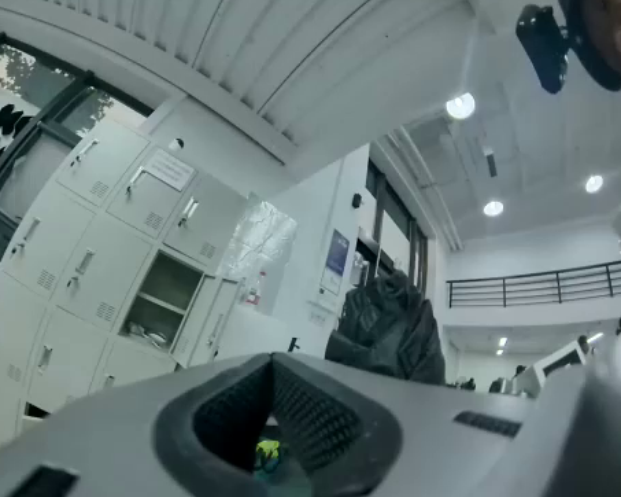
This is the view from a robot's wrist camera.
(1) What's the distance to pixel [381, 117] from the camera position, in meters?
Solution: 1.32
(2) dist pixel [381, 117] to pixel [235, 238], in meters?
Solution: 1.28
(3) From the camera, how far is pixel [235, 238], in meters?
Solution: 1.10
(4) Could you estimate how far pixel [428, 212] is from the camera, in meters?
Solution: 5.51
